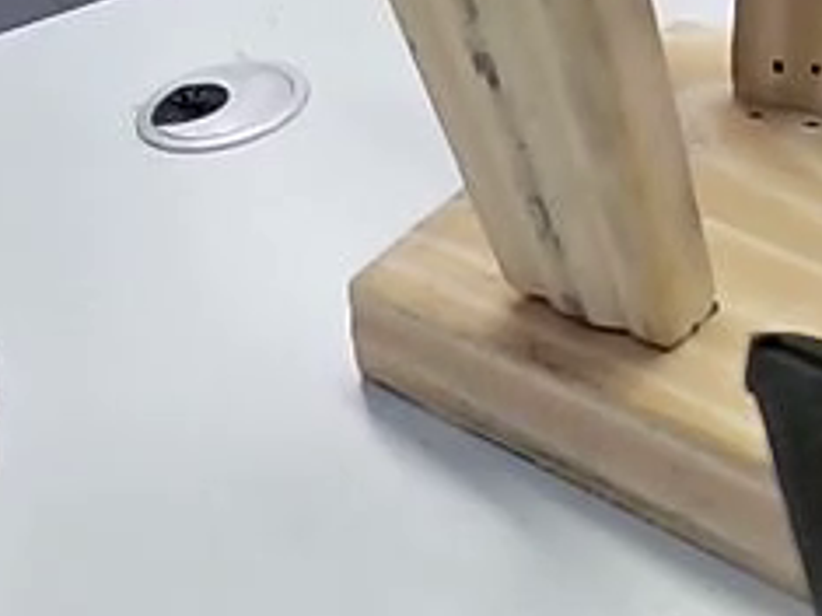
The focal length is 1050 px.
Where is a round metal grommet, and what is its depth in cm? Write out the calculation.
Position in the image: (222, 106)
Opposite edges: (137, 128), (307, 86)
Apparent size = √((307 - 137)² + (128 - 86)²) = 175 px
Real size ≈ 6.0 cm
Distance from the camera = focal length × real size / apparent size = 1050 × 6.0 / 175 = 36.0 cm
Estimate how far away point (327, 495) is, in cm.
22.5
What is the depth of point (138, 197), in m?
0.330
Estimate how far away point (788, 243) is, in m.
0.215
